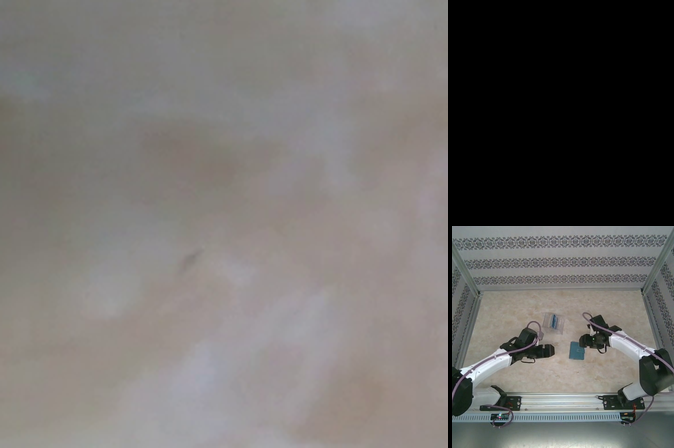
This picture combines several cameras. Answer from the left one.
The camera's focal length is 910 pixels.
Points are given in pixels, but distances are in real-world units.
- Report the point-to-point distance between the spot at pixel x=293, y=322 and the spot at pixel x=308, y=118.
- 4 centimetres
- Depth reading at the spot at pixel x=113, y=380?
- 18 centimetres
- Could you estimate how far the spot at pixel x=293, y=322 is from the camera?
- 20 centimetres
